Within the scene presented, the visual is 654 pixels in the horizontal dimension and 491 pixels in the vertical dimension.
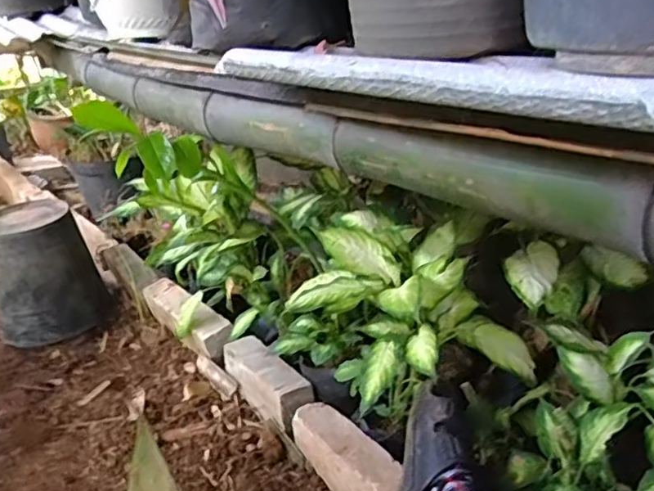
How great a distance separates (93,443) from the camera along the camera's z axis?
50.28 inches

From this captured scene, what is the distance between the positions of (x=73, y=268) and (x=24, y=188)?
3.173 feet

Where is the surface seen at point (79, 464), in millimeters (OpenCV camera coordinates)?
(-514, 455, 1207)

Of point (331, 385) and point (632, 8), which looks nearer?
point (632, 8)

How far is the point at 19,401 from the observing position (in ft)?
4.680

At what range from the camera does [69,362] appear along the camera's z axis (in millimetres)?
1575

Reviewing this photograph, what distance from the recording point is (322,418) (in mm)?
1096

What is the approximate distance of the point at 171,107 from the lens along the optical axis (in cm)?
103.3

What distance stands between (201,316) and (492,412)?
0.715 metres

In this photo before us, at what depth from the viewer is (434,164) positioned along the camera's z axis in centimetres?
56.0

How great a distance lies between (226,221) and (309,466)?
566 millimetres

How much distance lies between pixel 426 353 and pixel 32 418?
1008 mm

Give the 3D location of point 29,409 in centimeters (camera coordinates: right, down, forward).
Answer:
(-71.2, 39.4, 139.9)

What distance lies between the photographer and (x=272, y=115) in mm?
779

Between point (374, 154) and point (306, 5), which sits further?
point (306, 5)

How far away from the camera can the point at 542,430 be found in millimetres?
883

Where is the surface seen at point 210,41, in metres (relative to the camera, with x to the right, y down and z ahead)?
(-0.142, -0.247, 0.747)

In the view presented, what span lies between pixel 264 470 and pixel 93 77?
3.070ft

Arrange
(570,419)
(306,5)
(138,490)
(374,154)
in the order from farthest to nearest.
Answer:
(570,419) → (306,5) → (374,154) → (138,490)

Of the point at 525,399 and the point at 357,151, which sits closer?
the point at 357,151

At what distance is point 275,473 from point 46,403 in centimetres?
66.0

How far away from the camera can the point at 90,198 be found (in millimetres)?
2612

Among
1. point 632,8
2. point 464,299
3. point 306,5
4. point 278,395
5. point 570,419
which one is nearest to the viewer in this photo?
point 632,8
